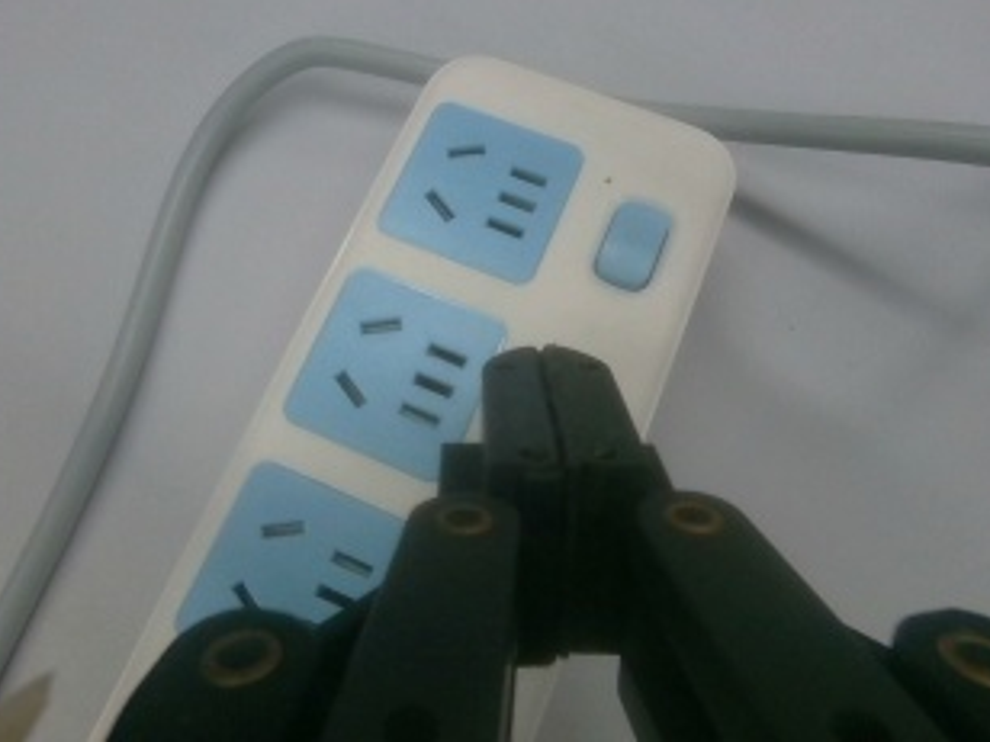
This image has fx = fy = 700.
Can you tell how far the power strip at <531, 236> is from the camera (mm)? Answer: 143 millimeters.
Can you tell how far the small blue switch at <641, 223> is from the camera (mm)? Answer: 142 millimeters.
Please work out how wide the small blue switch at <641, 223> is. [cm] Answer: 1.2 centimeters.
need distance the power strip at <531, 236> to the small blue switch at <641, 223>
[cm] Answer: 2.2 centimeters.
